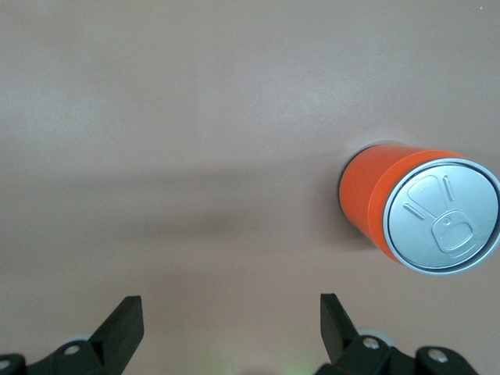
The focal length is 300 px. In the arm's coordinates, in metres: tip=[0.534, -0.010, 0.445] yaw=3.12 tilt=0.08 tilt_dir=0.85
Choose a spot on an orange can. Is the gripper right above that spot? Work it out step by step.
Orange can: at (424, 203)
Where the gripper would land: (256, 177)
Error right in the picture: about 0.230 m
Error up in the picture: about -0.006 m
Picture right, in the arm's axes = (cos(yaw), sin(yaw)) = (cos(3.12), sin(3.12)) = (-1.000, 0.022)
Picture up, in the arm's axes = (-sin(yaw), cos(yaw)) = (-0.022, -1.000)
Move = error right * picture right + error up * picture up = 0.230 * (-1.000, 0.022) + (-0.006) * (-0.022, -1.000) = (-0.230, 0.011) m
Goal = tip + move = (0.534, -0.010) + (-0.230, 0.011) = (0.304, 0.001) m
Distance to move = sqrt((-0.230)^2 + 0.011^2) = 0.230 m
Lined up (within 0.02 m)? 0.230 >= 0.02, so no
